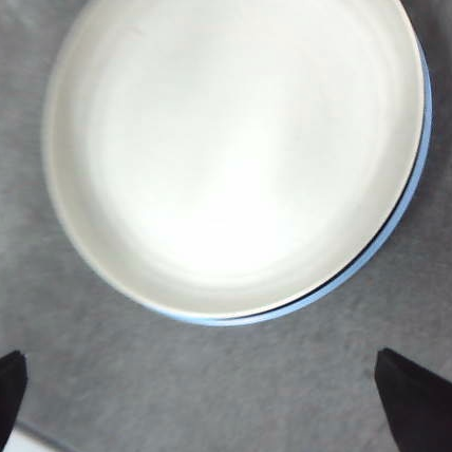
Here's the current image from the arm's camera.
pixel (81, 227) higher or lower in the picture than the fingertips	higher
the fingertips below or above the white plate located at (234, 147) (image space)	below
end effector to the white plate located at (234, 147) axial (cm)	17.0
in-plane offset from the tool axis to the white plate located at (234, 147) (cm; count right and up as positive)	1.9, 2.9
